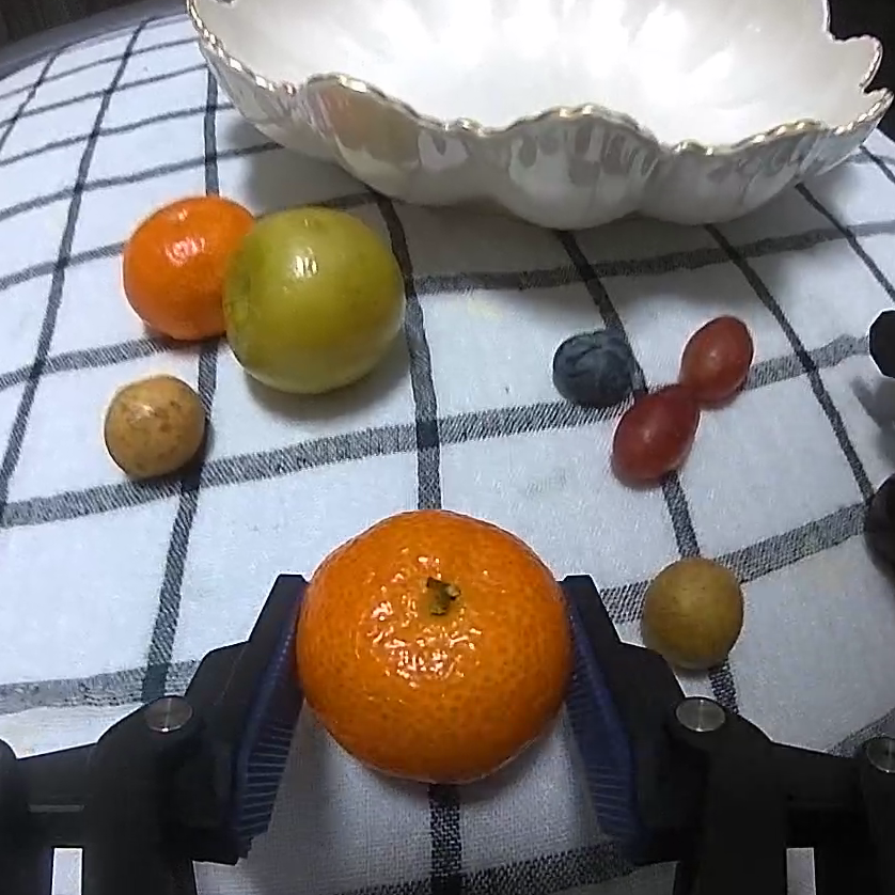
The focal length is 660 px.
Is a rightward sweep from the image centre the one that risks meeting the green fruit at (313,297)?
[a] yes [b] no
Answer: [b] no
If a scanner read the photo column by column starting from the left, which would it reach first: the large mandarin at (432,649) or the blueberry at (593,367)?
[a] the large mandarin [b] the blueberry
Answer: [a] the large mandarin
With the camera looking straight north, which compass direction, east or west, leads from the blueberry at (593,367) toward the smaller mandarin at (183,263)?
[a] east [b] west
Answer: [b] west
If a tape measure were stretched from the smaller mandarin at (183,263) to the large mandarin at (432,649), which way would it unroll in the image, right or left?
[a] right [b] left
Answer: [a] right
If objects in the photo were listed from top to bottom, which of the green fruit at (313,297) or the large mandarin at (432,649) would come earlier?
[a] the large mandarin [b] the green fruit
Answer: [b] the green fruit
Would a camera move just long enough to touch the blueberry at (593,367) be too short to touch the large mandarin at (432,649)?
[a] no [b] yes
Answer: [a] no
